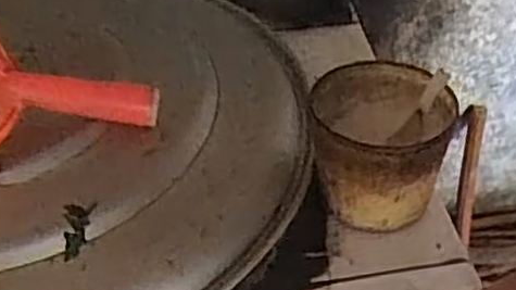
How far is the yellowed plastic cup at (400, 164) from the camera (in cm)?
67.1
